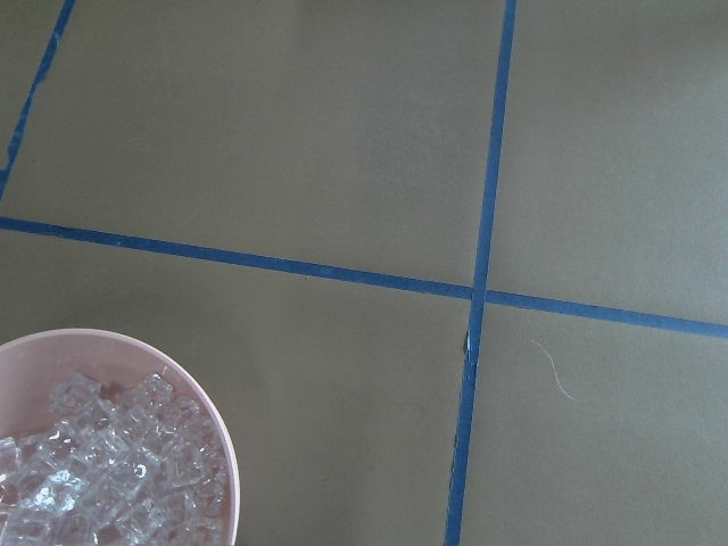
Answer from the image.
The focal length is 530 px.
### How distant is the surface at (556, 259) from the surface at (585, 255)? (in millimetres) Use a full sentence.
distance from the surface at (585, 255) to the surface at (556, 259) is roughly 23 millimetres

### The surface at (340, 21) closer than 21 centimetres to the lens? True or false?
false

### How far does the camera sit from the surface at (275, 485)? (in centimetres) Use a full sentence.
In this image, the depth of the surface at (275, 485) is roughly 37.4 centimetres.

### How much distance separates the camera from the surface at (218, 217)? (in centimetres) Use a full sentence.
The surface at (218, 217) sits 42.8 centimetres from the camera.

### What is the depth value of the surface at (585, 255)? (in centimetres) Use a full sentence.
From where the picture was taken, the surface at (585, 255) is about 41.7 centimetres away.

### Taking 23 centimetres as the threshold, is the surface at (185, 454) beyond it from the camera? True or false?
true

